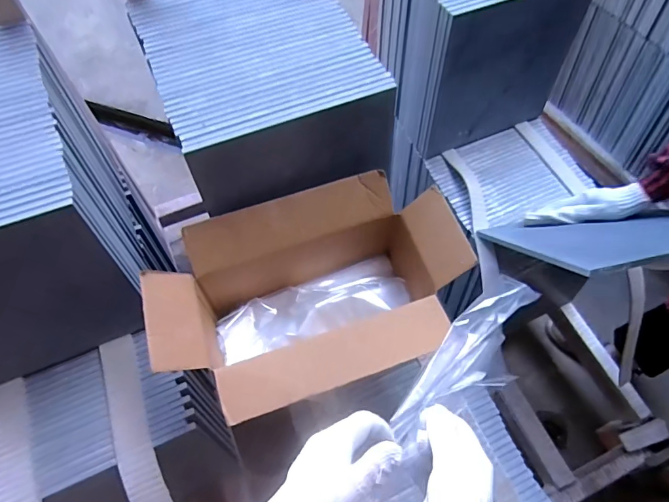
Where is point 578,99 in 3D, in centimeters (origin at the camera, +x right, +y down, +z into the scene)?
(75.0, -46.5, 134.2)

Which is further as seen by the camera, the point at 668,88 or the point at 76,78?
the point at 76,78

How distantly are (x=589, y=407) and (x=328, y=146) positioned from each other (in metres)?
1.026

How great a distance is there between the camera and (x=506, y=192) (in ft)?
3.017

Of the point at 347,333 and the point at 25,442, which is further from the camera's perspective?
the point at 25,442

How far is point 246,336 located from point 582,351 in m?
0.872

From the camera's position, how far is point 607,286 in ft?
4.129

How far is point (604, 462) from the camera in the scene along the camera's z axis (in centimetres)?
99.9

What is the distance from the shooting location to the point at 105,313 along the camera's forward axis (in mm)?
757

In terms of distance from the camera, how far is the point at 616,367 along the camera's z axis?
1052 mm

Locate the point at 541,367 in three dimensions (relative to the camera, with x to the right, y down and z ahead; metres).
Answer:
(0.572, 0.324, 1.212)

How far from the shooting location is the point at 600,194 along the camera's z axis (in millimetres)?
786

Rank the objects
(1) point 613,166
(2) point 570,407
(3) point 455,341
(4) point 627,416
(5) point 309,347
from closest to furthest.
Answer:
(3) point 455,341, (5) point 309,347, (4) point 627,416, (2) point 570,407, (1) point 613,166

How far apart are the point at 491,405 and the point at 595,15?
1.101 meters

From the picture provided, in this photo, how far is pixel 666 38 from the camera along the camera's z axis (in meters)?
1.076

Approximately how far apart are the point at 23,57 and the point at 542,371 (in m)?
1.319

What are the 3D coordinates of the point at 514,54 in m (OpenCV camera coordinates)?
(0.335, -0.366, 0.814)

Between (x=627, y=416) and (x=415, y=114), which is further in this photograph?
(x=627, y=416)

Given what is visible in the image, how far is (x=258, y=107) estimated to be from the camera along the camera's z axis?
0.598m

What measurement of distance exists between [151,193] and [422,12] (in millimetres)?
1015

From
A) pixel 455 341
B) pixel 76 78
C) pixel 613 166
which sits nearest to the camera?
pixel 455 341

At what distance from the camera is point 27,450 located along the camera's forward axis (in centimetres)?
65.8

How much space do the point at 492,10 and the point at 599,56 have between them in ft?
2.409
